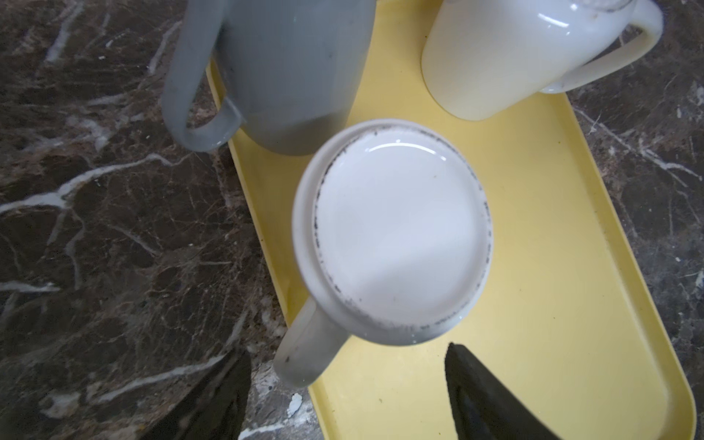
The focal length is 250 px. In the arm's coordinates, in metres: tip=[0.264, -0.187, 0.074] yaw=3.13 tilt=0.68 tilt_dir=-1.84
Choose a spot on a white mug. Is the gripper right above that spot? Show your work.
White mug: pixel (392, 219)
Where the gripper would land: (326, 325)
Error right in the picture ~ 0.013 m
Error up in the picture ~ 0.049 m
Picture right, in the arm's axes = (cos(yaw), sin(yaw)) = (cos(3.13), sin(3.13)) = (-1.000, 0.012)
Picture up, in the arm's axes = (-sin(yaw), cos(yaw)) = (-0.012, -1.000)
Move = error right * picture right + error up * picture up = 0.013 * (-1.000, 0.012) + 0.049 * (-0.012, -1.000) = (-0.014, -0.049) m
New position = tip + move = (0.264, -0.187) + (-0.014, -0.049) = (0.250, -0.236) m
Distance to move = sqrt((-0.014)**2 + (-0.049)**2) = 0.051 m
Lined up (within 0.02 m)? 0.051 >= 0.02, so no
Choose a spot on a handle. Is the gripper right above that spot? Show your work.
Handle: pixel (634, 46)
Where the gripper would land: (326, 325)
Error right in the picture ~ 0.182 m
Error up in the picture ~ 0.159 m
Picture right, in the arm's axes = (cos(yaw), sin(yaw)) = (cos(3.13), sin(3.13)) = (-1.000, 0.012)
Picture up, in the arm's axes = (-sin(yaw), cos(yaw)) = (-0.012, -1.000)
Move = error right * picture right + error up * picture up = 0.182 * (-1.000, 0.012) + 0.159 * (-0.012, -1.000) = (-0.184, -0.157) m
New position = tip + move = (0.264, -0.187) + (-0.184, -0.157) = (0.080, -0.344) m
Distance to move = sqrt((-0.184)**2 + (-0.157)**2) = 0.242 m
Lined up (within 0.02 m)? 0.242 >= 0.02, so no
